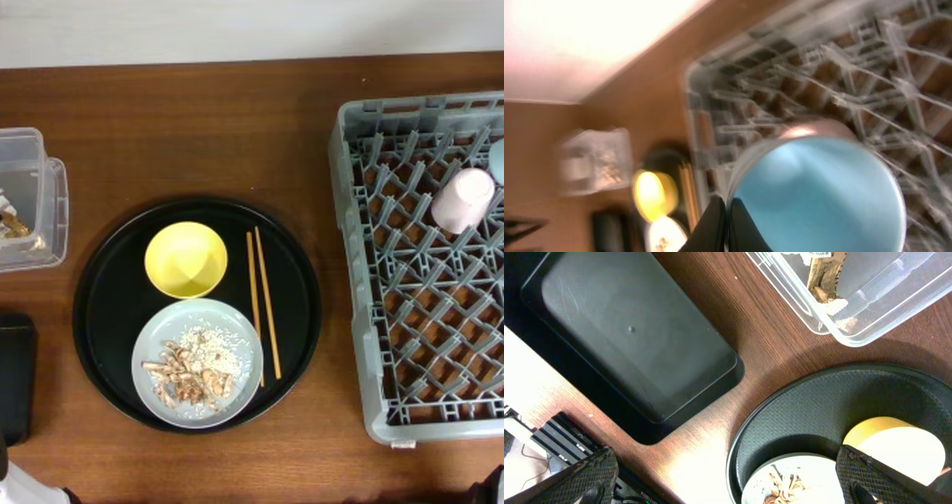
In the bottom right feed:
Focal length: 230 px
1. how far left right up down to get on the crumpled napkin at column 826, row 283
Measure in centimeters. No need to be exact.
Right 11 centimeters, up 6 centimeters.
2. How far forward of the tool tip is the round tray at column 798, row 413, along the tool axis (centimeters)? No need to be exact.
20 centimeters.
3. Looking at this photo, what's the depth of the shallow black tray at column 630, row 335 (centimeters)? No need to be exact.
30 centimeters.
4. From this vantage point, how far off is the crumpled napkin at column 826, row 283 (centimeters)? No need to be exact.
24 centimeters.
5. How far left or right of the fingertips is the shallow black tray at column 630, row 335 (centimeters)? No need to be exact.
Left 13 centimeters.
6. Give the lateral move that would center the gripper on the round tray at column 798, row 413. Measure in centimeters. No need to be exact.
Right 10 centimeters.
